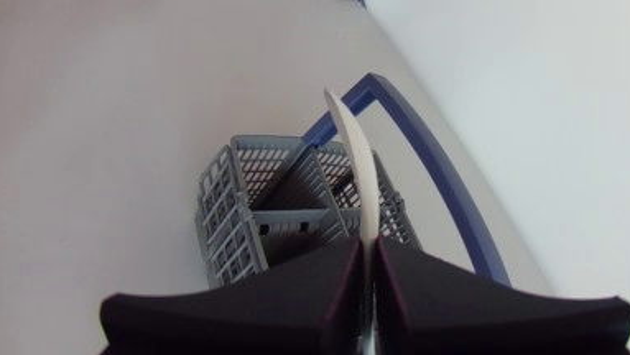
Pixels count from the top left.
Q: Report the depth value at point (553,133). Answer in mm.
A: Approx. 607 mm.
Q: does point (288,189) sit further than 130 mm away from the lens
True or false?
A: True.
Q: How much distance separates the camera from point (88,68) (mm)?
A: Approx. 364 mm.
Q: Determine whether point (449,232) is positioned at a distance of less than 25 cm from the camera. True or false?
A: False.
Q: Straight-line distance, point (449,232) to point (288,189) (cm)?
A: Approx. 32.9 cm.
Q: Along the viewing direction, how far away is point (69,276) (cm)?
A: Approx. 25.0 cm.
